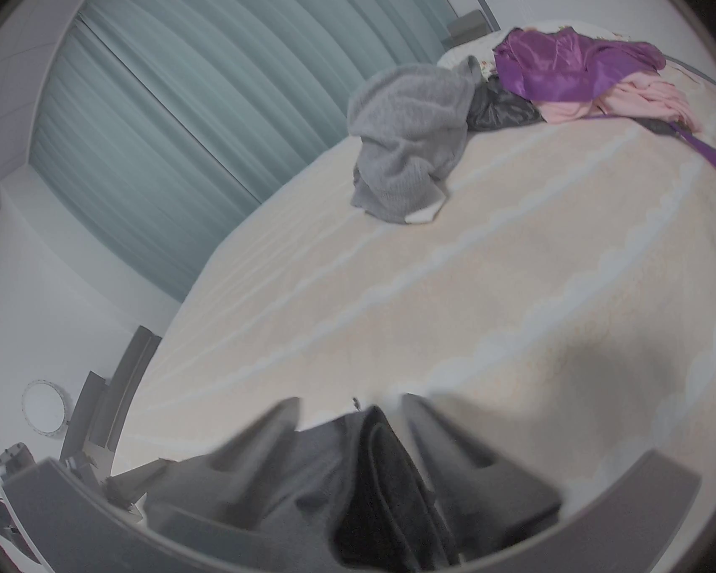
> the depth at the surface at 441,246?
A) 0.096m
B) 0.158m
B
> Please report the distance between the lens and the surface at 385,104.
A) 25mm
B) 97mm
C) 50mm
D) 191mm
D
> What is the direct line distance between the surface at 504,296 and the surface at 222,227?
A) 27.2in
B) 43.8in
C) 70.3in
C
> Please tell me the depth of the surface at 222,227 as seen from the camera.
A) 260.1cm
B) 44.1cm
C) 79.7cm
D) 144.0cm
D
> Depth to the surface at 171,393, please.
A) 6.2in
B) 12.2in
B
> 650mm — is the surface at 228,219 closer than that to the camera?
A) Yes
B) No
B
